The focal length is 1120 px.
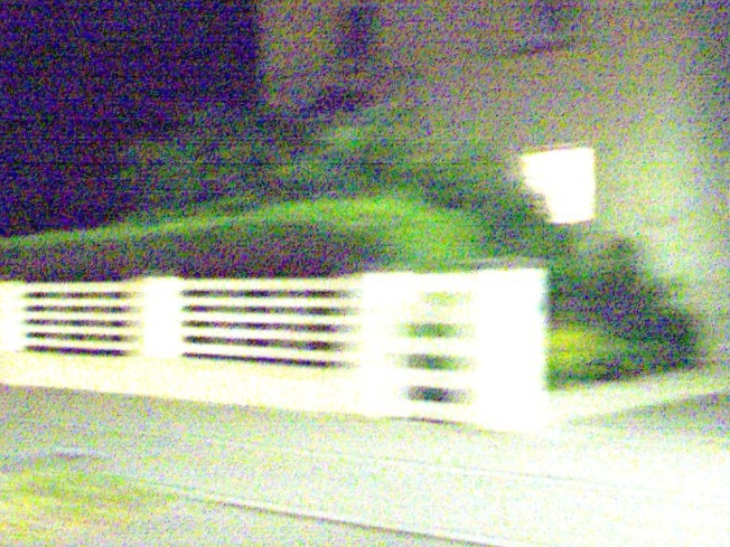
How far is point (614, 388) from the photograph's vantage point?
13.5 meters

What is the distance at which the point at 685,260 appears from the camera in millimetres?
16476

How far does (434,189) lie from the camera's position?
13.8 m

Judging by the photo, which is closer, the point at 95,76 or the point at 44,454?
the point at 44,454

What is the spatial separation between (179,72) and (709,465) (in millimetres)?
22205

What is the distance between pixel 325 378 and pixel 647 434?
323cm

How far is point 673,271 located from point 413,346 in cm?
733

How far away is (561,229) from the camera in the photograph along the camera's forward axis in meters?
13.4

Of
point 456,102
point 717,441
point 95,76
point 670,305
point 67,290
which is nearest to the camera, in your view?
point 717,441

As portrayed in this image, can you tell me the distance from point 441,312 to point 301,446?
1.86 meters

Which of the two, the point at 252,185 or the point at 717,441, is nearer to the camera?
the point at 717,441

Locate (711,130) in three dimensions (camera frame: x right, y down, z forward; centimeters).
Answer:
(521, -209, 1701)

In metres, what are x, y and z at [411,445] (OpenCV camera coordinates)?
(0.37, 1.36, 9.02)

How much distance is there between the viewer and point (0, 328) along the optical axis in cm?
1483

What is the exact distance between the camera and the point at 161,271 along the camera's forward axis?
42.9ft

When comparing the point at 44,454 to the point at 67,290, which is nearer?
the point at 44,454

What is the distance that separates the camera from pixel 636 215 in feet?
55.6

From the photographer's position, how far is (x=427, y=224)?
11.0 meters

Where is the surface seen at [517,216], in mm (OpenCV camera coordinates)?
(1821, -655, 13373)

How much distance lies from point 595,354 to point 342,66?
7.56 metres

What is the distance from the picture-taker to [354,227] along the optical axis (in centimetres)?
1105

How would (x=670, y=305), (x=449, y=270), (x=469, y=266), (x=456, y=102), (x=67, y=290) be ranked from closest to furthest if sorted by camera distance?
1. (x=469, y=266)
2. (x=449, y=270)
3. (x=67, y=290)
4. (x=670, y=305)
5. (x=456, y=102)

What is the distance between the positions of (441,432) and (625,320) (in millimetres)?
7279
